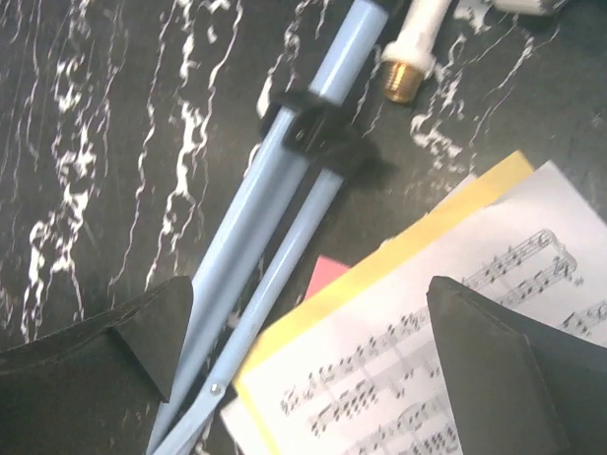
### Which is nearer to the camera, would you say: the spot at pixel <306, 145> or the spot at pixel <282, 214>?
It looks like the spot at pixel <306, 145> is nearer.

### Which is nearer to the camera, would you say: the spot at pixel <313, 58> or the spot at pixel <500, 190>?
It looks like the spot at pixel <500, 190> is nearer.

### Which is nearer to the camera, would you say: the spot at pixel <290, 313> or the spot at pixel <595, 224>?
It looks like the spot at pixel <595, 224> is nearer.

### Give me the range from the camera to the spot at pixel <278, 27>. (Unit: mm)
The depth is 267 millimeters.

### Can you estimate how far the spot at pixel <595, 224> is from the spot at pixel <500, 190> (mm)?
Close to 44 millimeters.

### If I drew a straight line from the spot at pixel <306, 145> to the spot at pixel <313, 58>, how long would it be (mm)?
Somewhere around 81 millimeters.

